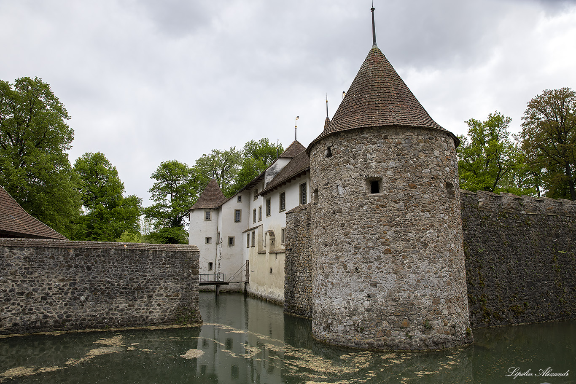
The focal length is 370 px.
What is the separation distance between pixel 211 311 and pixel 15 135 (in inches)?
551

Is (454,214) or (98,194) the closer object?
(454,214)

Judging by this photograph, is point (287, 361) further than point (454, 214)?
No

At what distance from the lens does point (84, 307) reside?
1139 cm

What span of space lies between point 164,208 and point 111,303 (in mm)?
21916

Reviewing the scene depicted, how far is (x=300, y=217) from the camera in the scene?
611 inches

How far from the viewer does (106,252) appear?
39.1 ft

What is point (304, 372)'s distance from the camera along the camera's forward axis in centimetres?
745

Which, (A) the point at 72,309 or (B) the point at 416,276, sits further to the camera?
(A) the point at 72,309

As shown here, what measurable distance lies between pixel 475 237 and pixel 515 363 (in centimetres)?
518

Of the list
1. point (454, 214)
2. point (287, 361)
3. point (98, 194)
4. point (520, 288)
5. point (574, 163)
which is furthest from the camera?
point (98, 194)

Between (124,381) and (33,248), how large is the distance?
6.39m

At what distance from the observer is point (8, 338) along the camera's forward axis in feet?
33.0

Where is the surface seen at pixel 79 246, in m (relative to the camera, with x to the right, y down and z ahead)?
(-6.48, 1.71, 11.62)

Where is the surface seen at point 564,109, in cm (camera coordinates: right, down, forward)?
(1630, -487, 2198)

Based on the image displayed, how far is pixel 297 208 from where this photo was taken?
51.8ft

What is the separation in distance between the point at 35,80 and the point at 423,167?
69.5 feet

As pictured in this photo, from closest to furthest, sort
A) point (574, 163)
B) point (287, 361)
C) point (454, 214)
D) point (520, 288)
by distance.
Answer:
point (287, 361) < point (454, 214) < point (520, 288) < point (574, 163)

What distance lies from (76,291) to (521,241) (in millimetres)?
15099

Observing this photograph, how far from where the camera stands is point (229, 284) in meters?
27.7

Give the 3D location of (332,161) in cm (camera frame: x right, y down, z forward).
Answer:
(122, -84, 1022)

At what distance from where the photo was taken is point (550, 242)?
1427 centimetres

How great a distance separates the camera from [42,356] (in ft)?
27.6
